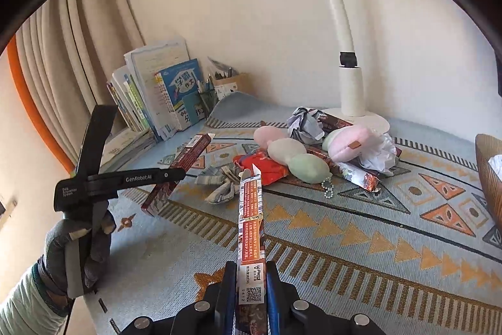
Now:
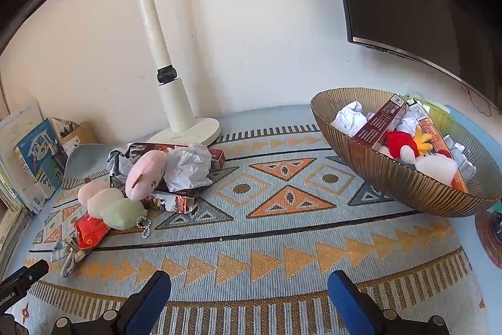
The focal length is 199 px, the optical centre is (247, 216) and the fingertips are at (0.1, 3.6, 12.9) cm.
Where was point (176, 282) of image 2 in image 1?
[360, 248]
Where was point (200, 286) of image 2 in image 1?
[381, 259]
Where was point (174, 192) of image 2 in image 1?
[365, 169]
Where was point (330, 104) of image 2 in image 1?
[488, 148]
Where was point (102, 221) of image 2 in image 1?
[282, 166]
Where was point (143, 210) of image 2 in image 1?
[329, 172]
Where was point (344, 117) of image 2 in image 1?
[496, 166]
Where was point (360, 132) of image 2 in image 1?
out of view
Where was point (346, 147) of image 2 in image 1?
[499, 191]
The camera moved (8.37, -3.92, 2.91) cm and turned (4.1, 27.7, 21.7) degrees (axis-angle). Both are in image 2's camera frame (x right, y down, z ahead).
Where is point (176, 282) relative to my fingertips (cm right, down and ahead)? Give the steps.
Same point in image 1: (360, 248)
Lens distortion: too large to triangulate
Depth ≈ 15.2 cm
Right of the camera ≈ -5.9 cm
Down from the camera ≈ 5.5 cm
From the fingertips = (right, down, depth) - fingertips = (-5.9, 5.5, 15.2) - (0.1, 3.6, 12.9) = (-6.0, 1.9, 2.3) cm
Between the fingers? no
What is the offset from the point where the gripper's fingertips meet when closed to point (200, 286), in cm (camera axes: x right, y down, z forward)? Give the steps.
Same point in image 1: (381, 259)
Lens distortion: too large to triangulate
Depth ≈ 14.7 cm
Right of the camera ≈ -3.7 cm
Down from the camera ≈ 5.5 cm
From the fingertips = (right, down, depth) - fingertips = (-3.7, 5.5, 14.7) - (0.1, 3.6, 12.9) = (-3.8, 1.9, 1.8) cm
Between the fingers? no
